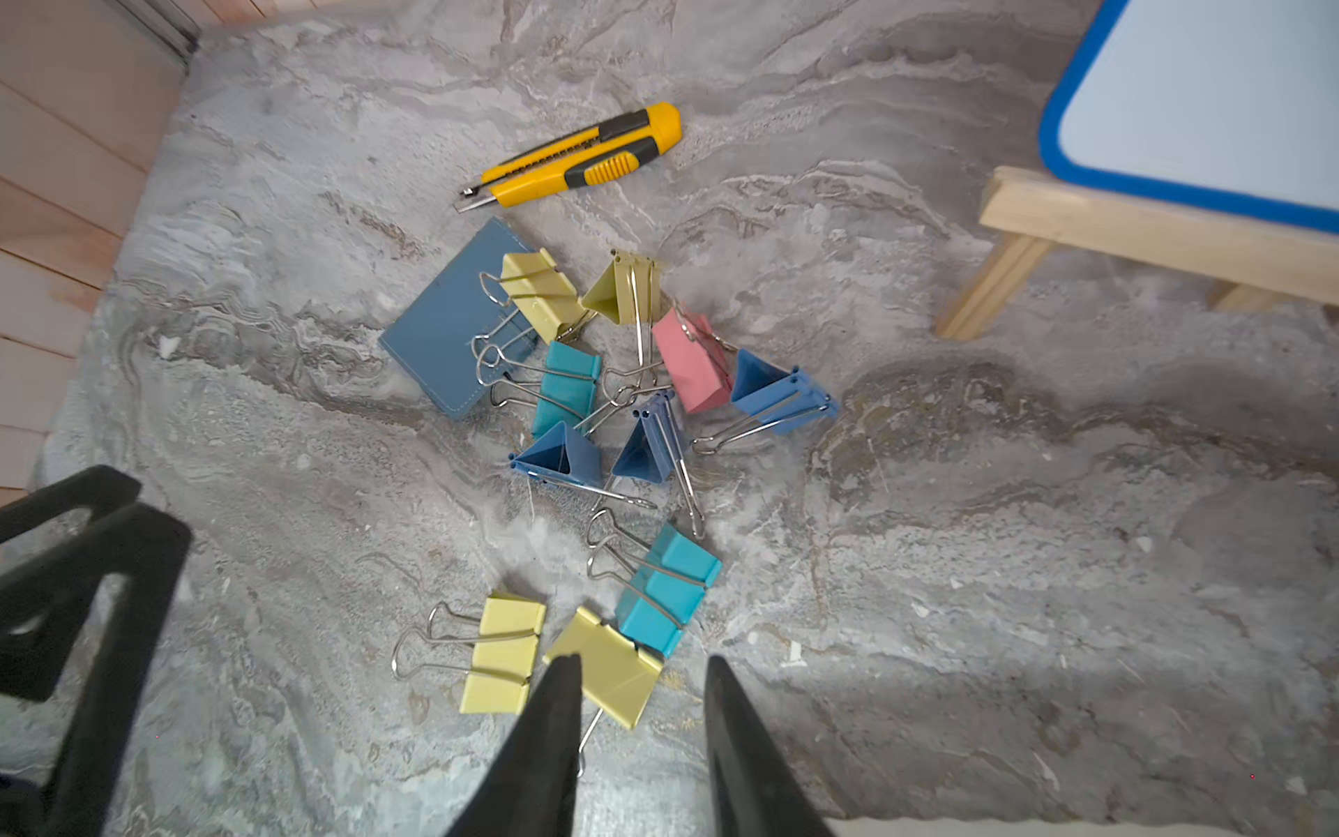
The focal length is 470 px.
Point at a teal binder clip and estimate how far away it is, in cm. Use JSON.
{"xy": [671, 579], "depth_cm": 22.9}
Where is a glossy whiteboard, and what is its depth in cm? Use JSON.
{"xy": [1192, 111], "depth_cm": 14.5}
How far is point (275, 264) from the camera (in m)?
0.375
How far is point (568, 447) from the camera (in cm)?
22.6
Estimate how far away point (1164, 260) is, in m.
0.159
